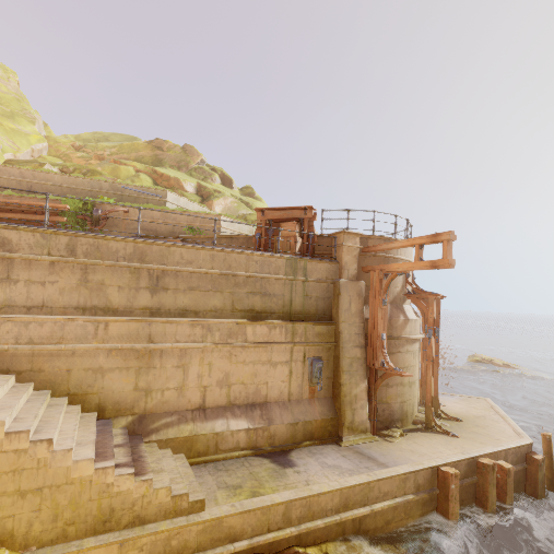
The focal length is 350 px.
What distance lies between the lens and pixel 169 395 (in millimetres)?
9469

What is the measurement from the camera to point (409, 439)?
11.7 m

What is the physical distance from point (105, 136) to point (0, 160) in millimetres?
14186

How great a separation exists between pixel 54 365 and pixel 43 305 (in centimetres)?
147

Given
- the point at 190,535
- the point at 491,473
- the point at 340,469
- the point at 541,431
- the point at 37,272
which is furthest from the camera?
the point at 541,431

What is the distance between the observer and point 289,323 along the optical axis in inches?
439

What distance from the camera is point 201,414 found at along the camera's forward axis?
973cm

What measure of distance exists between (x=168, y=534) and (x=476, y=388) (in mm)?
31353

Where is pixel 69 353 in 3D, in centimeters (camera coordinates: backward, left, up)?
(-846, 505, -187)

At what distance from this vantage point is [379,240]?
13137 mm

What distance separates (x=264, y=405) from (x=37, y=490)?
6.04m

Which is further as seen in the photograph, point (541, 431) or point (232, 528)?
point (541, 431)

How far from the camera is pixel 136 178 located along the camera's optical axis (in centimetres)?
2448

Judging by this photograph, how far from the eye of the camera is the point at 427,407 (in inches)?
507

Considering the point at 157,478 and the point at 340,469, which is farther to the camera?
the point at 340,469

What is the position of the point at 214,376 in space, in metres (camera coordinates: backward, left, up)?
(-10.04, 1.80, -2.89)

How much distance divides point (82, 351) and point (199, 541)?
504 cm

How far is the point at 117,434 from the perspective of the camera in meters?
8.31

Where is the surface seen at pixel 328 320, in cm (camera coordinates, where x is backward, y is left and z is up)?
(-1210, -178, -153)

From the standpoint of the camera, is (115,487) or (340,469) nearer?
(115,487)

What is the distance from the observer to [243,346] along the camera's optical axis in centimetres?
1033

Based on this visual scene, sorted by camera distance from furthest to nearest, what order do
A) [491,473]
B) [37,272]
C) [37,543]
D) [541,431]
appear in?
[541,431] → [491,473] → [37,272] → [37,543]

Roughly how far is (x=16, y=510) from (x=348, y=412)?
343 inches
